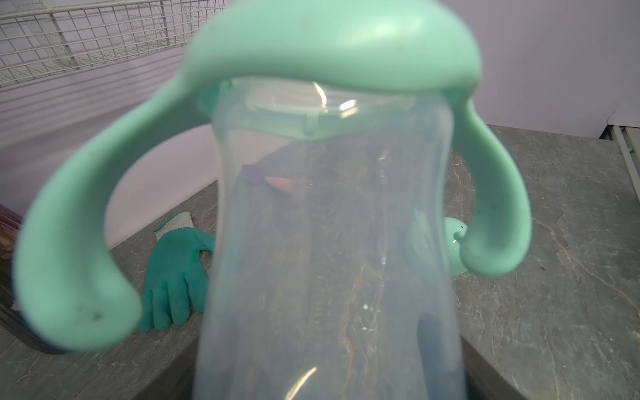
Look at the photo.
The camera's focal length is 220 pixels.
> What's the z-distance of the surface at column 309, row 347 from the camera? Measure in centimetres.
7.7
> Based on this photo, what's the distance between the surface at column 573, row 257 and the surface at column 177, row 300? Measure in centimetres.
52.2
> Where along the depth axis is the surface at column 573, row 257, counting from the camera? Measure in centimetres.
29.0
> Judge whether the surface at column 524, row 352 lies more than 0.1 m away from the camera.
Yep
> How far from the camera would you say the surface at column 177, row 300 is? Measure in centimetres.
30.0
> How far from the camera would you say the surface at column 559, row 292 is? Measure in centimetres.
26.1
